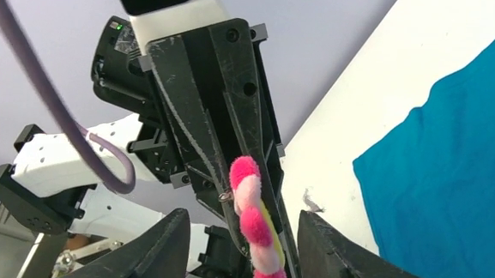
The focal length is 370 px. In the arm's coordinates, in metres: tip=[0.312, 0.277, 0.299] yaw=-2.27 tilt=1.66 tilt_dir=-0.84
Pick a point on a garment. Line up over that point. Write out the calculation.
Garment: at (486, 177)
Spot straight below the gripper: (254, 221)
Gap right in the image ≈ 0.020 m
Gap up in the image ≈ 0.183 m
Image right, in the arm's axes = (cos(yaw), sin(yaw)) = (cos(-2.27), sin(-2.27)) = (-0.644, -0.765)
Image up, in the arm's axes = (-sin(yaw), cos(yaw)) = (0.765, -0.644)
Move = gap right * image right + gap up * image up = 0.020 * (-0.644, -0.765) + 0.183 * (0.765, -0.644) = (0.127, -0.133) m
New position = tip + move = (0.312, 0.277) + (0.127, -0.133) = (0.439, 0.144) m
Length of the move = sqrt(0.127^2 + (-0.133)^2) = 0.184 m
Already lined up (within 0.02 m)? 0.184 >= 0.02, so no
